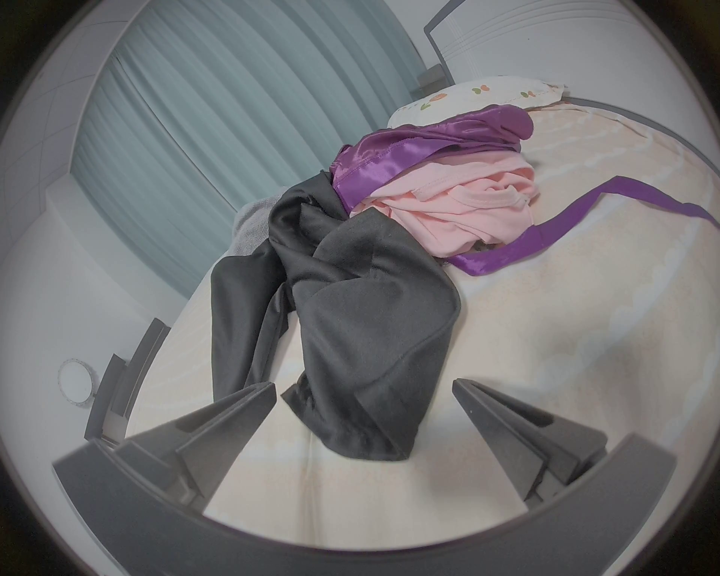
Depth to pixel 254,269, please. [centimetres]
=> 21.9 cm, roughly.
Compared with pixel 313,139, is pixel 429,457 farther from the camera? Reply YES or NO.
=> NO.
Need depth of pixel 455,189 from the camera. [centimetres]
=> Roughly 13.6 cm from the viewpoint.
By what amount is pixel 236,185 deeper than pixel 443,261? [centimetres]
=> My estimate is 107.1 cm.
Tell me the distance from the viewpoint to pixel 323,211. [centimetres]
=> The camera is 22.0 cm from pixel 323,211.
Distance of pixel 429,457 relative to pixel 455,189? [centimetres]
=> Approximately 18.1 cm.
